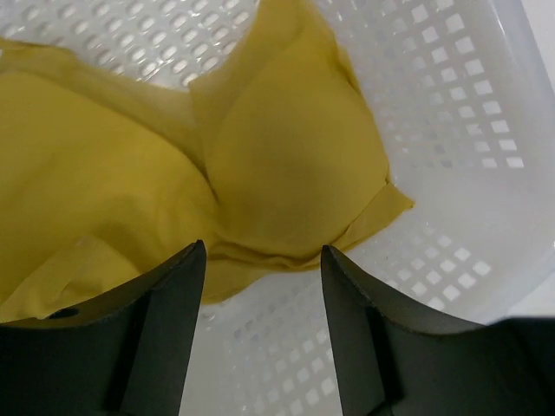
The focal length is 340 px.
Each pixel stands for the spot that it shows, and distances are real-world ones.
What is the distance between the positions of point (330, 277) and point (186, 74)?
150 mm

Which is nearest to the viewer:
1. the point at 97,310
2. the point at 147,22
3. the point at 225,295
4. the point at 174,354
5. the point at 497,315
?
the point at 97,310

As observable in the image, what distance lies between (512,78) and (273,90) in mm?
114

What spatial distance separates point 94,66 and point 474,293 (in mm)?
235

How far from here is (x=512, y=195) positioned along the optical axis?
0.173 meters

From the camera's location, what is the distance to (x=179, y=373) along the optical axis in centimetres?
11.1

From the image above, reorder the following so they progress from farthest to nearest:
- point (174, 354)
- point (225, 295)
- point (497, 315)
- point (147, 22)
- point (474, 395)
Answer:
1. point (225, 295)
2. point (147, 22)
3. point (497, 315)
4. point (174, 354)
5. point (474, 395)

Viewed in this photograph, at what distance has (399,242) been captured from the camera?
0.218m

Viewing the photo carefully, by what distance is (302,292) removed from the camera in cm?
23.7

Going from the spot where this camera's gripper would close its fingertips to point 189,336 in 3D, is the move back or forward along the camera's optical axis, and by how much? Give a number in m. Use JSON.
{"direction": "back", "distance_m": 0.026}

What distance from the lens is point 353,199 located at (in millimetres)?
215

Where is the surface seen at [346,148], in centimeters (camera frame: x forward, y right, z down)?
(20.6, 4.3, -3.7)

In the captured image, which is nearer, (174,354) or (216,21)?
(174,354)

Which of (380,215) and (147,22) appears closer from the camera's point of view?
(147,22)

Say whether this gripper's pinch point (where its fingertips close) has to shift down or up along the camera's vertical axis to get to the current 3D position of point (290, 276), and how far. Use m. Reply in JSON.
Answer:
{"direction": "down", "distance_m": 0.031}

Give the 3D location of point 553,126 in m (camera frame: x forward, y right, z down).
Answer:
(0.139, 0.115, -0.035)

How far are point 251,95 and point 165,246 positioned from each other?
0.101 metres

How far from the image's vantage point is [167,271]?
107 mm

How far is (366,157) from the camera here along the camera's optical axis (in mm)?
213

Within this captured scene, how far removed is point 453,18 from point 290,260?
0.157 m

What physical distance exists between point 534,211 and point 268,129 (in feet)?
0.475

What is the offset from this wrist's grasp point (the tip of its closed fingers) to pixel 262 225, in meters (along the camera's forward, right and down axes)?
(0.065, -0.003, -0.008)

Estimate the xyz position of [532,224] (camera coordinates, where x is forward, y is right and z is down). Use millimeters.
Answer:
(169, 129, 7)

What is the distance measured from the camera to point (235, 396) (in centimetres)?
20.6

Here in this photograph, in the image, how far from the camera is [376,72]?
0.647 ft

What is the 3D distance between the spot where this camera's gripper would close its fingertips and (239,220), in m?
0.069

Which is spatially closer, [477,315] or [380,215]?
[477,315]
